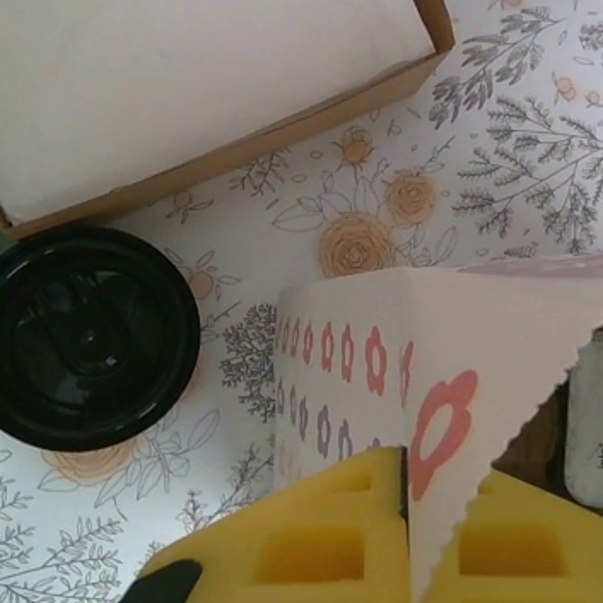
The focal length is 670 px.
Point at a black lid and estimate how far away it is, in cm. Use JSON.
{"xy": [77, 325], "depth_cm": 28.0}
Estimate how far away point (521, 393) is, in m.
0.062
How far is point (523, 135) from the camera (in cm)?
37.9
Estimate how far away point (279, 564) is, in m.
0.070
